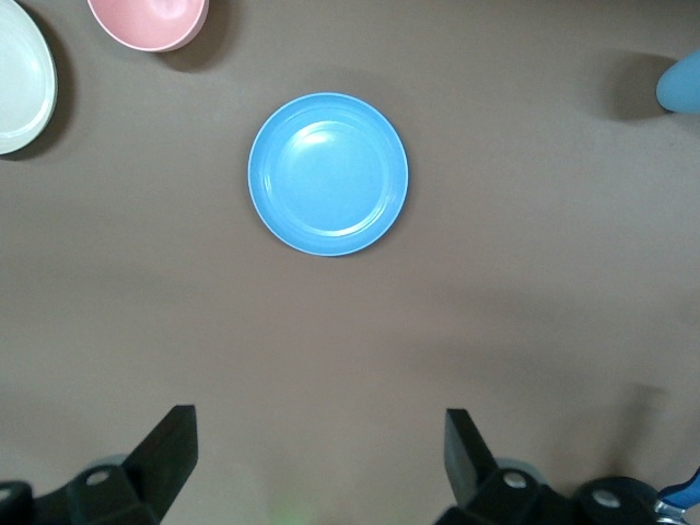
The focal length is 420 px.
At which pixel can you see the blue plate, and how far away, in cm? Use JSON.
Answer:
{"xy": [327, 174], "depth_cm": 53.9}

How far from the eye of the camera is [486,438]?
2.022ft

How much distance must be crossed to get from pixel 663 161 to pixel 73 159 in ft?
2.487

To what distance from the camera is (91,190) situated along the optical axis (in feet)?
1.852

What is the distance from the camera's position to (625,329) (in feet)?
1.872

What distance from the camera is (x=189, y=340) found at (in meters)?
0.605

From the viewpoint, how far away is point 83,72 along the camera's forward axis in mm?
532

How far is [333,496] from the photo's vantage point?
65.1 centimetres

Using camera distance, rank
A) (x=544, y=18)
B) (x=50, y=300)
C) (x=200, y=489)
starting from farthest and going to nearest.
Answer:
(x=200, y=489) > (x=50, y=300) > (x=544, y=18)

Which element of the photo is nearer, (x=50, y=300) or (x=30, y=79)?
(x=30, y=79)

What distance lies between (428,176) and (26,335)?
61.9 centimetres

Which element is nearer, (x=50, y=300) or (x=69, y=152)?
(x=69, y=152)

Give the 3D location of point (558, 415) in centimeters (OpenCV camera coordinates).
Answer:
(29.5, 21.6, 60.2)

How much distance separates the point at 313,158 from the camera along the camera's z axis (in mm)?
535

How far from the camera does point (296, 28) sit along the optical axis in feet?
1.673

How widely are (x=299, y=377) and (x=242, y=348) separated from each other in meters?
0.092

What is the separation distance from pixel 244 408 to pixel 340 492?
0.200 m

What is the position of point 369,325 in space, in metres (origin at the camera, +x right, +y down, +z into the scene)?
(0.023, 0.084, 0.586)
